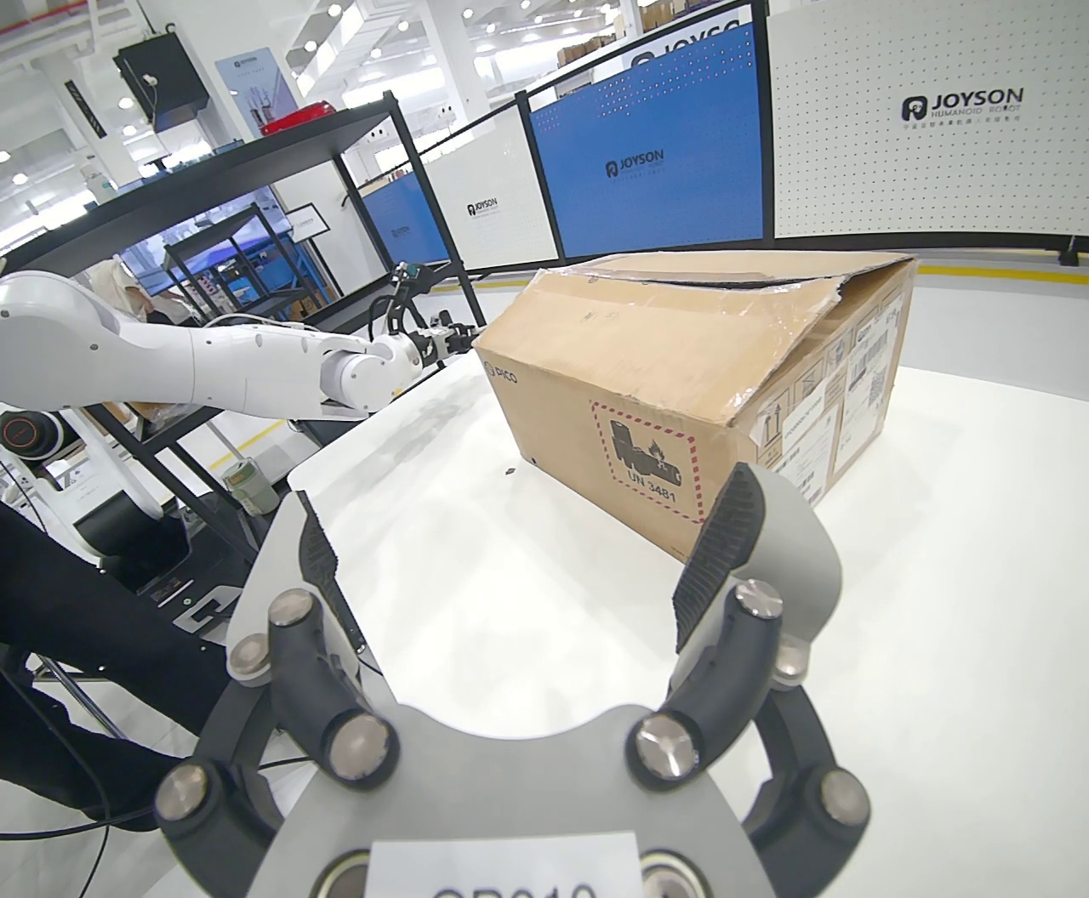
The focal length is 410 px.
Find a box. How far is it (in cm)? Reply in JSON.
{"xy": [636, 375], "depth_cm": 27.4}
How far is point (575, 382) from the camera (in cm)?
31.2
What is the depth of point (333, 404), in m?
0.561
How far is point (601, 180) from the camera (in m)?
2.405
